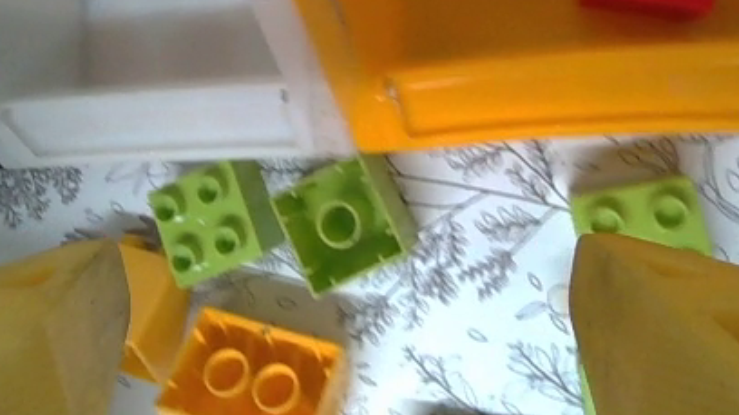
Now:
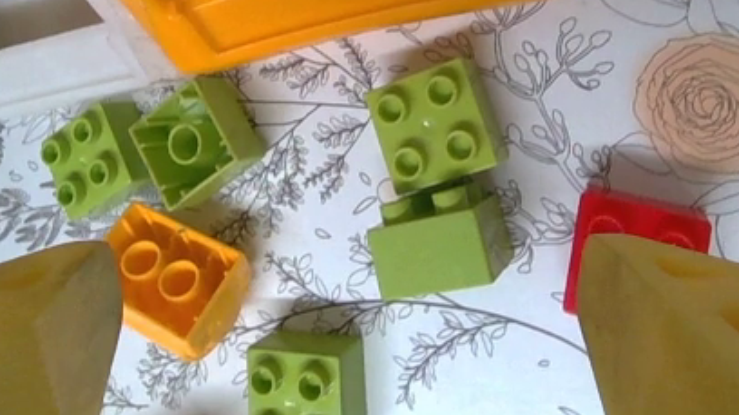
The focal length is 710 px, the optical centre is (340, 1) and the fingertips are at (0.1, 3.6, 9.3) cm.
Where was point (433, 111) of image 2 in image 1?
[657, 232]
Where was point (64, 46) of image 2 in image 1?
[223, 101]
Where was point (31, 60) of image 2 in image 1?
[170, 110]
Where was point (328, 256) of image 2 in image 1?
[481, 361]
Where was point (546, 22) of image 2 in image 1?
out of view
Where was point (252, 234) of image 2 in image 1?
[390, 324]
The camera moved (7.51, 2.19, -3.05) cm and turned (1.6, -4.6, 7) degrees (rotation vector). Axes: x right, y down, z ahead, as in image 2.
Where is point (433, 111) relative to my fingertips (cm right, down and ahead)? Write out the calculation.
Match in image 1: (657, 232)
Lens distortion: small
With the camera's turn undone = (657, 232) rotated by (-1.6, 4.6, -7) degrees = (760, 218)
Disparity in x = 760 − 433 = 327 px
Pixels from centre = 760 − 340 = 420 px
Depth = (focal length × move right − pixels from centre × move ahead) ÷ disparity = (710 × 7.51 − 420 × (-3.05)) ÷ 327 = (5332.1 − (-1281)) ÷ 327 = 6613.1 ÷ 327 = 20.2 cm
Right of the camera = (x − centre x) × depth ÷ focal length = (433 − 340) × 20.2 ÷ 710 = 2.6 cm
Down from the camera = (y − centre y) × depth ÷ focal length = (111 − 1) × 20.2 ÷ 710 = 3.1 cm
From the fingertips = (right, down, depth) − fingertips = (2.6, 3.1, 20.2) − (0.1, 3.6, 9.3) = (2.5, -0.5, 10.9) cm
Is that point where the fingertips would close? no
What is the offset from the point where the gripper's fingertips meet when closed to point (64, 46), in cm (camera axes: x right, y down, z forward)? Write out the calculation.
Match in image 1: (223, 101)
Lens distortion: small
With the camera's turn undone = (223, 101) rotated by (-1.6, 4.6, -7) degrees = (295, 130)
Disparity in x = 295 − 64 = 231 px
Pixels from centre = 295 − 340 = -45 px
Depth = (focal length × move right − pixels from centre × move ahead) ÷ disparity = (710 × 7.51 − (-45) × (-3.05)) ÷ 231 = (5332.1 − 137.25) ÷ 231 = 5194.85 ÷ 231 = 22.5 cm
Right of the camera = (x − centre x) × depth ÷ focal length = (64 − 340) × 22.5 ÷ 710 = -8.7 cm
Down from the camera = (y − centre y) × depth ÷ focal length = (46 − 1) × 22.5 ÷ 710 = 1.4 cm
From the fingertips = (right, down, depth) − fingertips = (-8.7, 1.4, 22.5) − (0.1, 3.6, 9.3) = (-8.8, -2.2, 13.2) cm
Is that point where the fingertips would close? no
